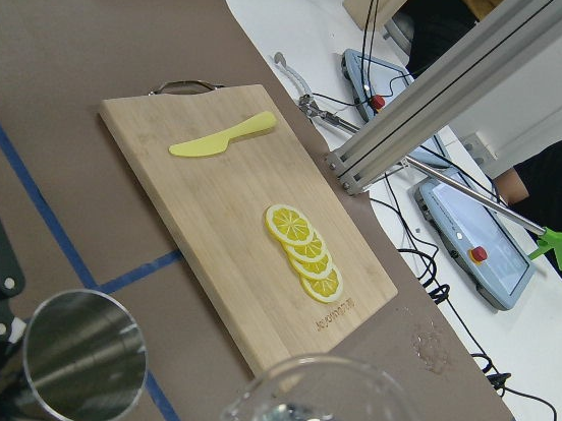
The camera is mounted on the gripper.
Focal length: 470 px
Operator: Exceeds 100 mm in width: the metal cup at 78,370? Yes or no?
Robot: no
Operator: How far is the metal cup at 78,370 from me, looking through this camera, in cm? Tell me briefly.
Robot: Looking through the camera, the metal cup at 78,370 is about 19.1 cm away.
